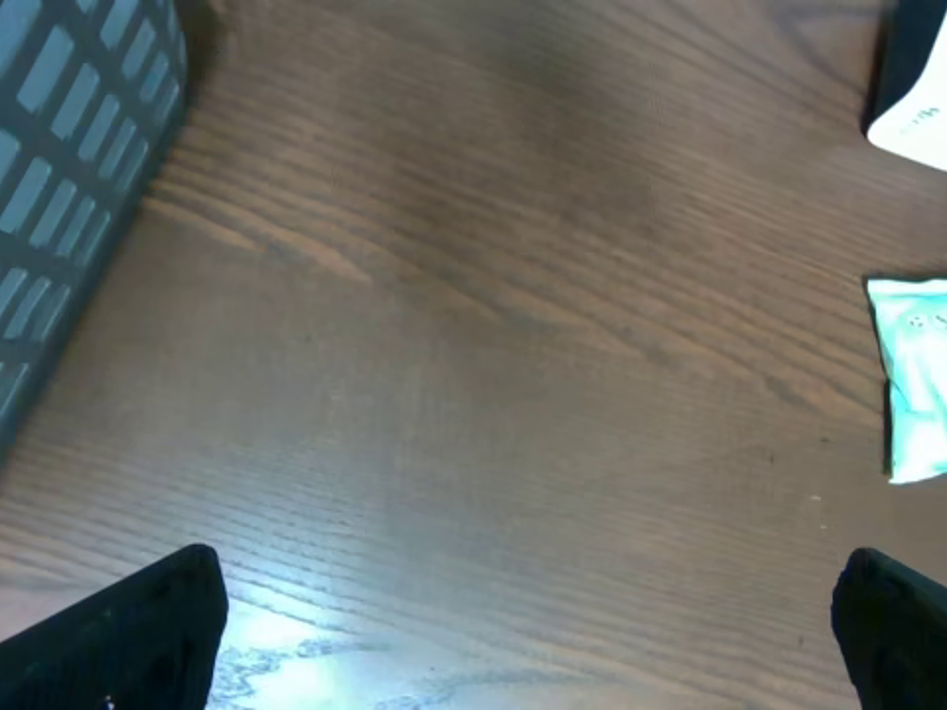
Does the pale green toilet tissue pack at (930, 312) lie on the left-hand or right-hand side of the gripper?
right
Would the pale green toilet tissue pack remain out ahead of the end effector after it moves 15 cm forward?
yes
